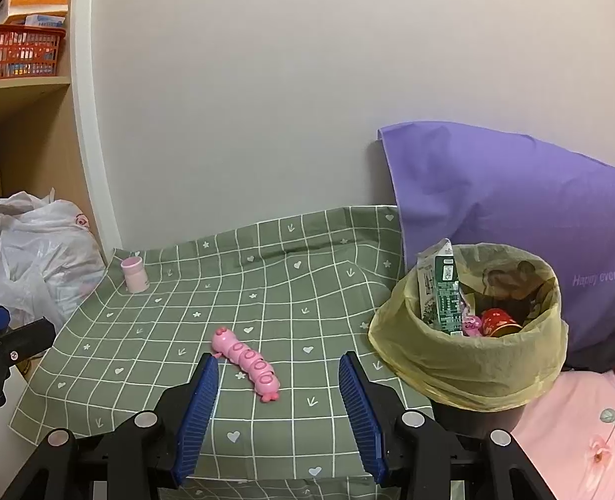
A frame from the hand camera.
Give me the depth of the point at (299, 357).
Roughly 41.9 cm from the viewpoint.
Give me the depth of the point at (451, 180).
Roughly 49.4 cm from the viewpoint.
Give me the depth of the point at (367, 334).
Roughly 45.1 cm from the viewpoint.
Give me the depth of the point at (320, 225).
Roughly 58.1 cm from the viewpoint.
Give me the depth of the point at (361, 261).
Roughly 56.5 cm from the viewpoint.
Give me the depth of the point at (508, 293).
Roughly 37.7 cm from the viewpoint.
